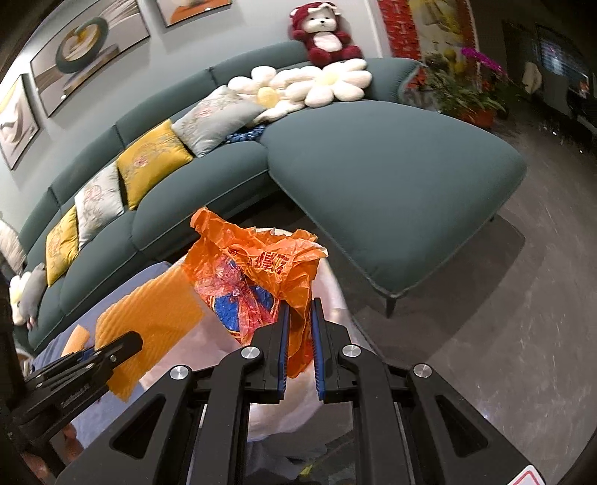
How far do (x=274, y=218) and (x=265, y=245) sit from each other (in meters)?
1.059

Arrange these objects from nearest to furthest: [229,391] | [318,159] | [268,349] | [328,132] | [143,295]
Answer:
[229,391] → [268,349] → [143,295] → [318,159] → [328,132]

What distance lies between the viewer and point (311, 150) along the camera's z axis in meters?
0.716

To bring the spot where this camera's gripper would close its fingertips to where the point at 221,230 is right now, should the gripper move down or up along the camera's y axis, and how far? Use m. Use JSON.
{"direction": "up", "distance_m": 0.052}

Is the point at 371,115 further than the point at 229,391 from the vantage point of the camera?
Yes

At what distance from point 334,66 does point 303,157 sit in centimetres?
98.9

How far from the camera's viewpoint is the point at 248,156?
907mm

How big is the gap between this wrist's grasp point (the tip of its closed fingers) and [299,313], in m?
0.012

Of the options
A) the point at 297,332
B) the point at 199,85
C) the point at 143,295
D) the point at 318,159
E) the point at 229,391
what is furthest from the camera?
the point at 199,85

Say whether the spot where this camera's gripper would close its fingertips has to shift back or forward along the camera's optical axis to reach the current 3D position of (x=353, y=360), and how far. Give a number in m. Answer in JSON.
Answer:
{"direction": "back", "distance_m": 0.056}

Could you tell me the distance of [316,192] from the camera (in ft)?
1.970

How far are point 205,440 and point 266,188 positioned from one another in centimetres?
100.5

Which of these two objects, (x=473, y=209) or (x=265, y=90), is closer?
(x=473, y=209)

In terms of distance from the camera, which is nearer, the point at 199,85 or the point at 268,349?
the point at 268,349

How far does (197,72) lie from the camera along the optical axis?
107.0 centimetres

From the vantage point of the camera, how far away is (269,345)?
85mm

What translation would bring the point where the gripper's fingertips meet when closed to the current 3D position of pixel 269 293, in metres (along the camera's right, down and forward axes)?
(-0.020, -0.011, 0.009)

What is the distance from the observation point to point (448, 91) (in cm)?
102.0

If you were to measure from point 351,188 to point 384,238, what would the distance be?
16.5 cm

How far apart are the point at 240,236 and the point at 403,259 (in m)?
0.348

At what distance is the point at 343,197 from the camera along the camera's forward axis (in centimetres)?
53.5

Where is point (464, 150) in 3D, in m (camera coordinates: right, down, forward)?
(0.499, -0.304, 0.522)

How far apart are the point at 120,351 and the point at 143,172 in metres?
1.185

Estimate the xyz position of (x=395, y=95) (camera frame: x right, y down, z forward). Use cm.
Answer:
(51.4, -84.0, 96.1)

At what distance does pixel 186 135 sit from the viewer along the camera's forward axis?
1023 mm

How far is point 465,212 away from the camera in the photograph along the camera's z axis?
1.408 ft

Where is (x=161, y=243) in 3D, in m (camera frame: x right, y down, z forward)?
(-0.603, -0.033, 0.883)
